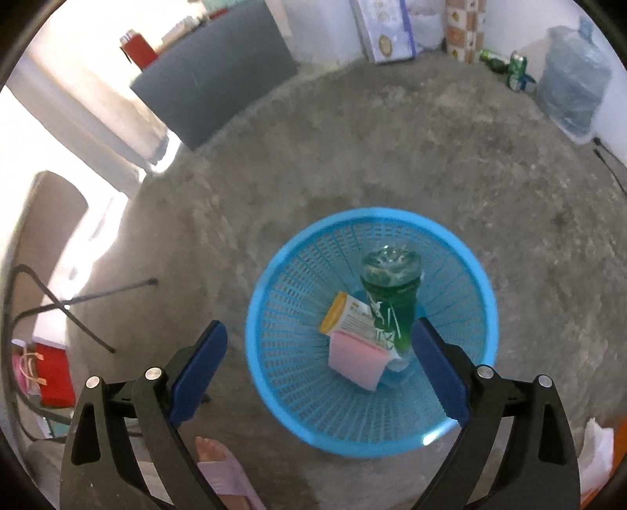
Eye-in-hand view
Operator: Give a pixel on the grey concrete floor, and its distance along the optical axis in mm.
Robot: (352, 156), 527 millimetres
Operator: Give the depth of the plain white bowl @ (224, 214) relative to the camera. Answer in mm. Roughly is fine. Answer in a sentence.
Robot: No plain white bowl in view, so I can't say.
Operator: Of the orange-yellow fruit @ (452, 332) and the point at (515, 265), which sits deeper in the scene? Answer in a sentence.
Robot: I'd need a view that shows the orange-yellow fruit, and this one doesn't.
